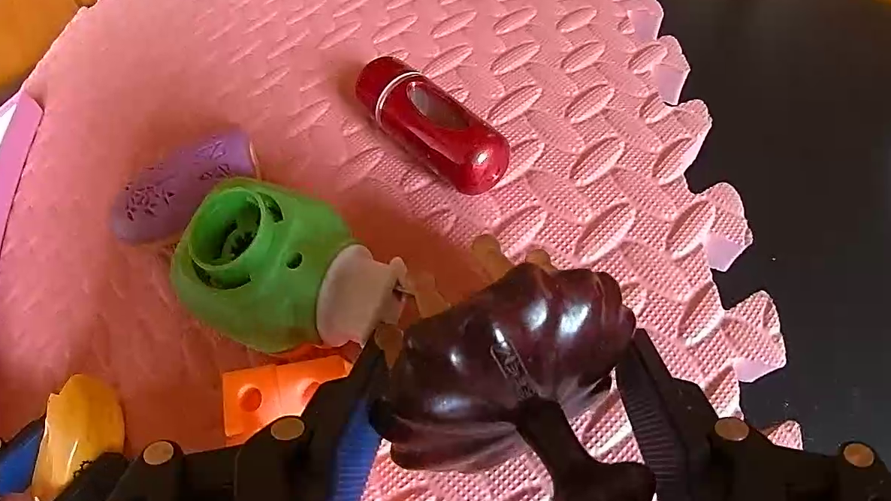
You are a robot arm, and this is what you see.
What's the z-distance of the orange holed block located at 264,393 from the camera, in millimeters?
108 millimeters
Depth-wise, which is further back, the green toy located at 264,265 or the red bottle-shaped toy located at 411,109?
the red bottle-shaped toy
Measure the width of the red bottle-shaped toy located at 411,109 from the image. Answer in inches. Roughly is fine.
1 inch
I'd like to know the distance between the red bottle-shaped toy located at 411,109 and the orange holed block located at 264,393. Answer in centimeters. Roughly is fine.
11 centimeters
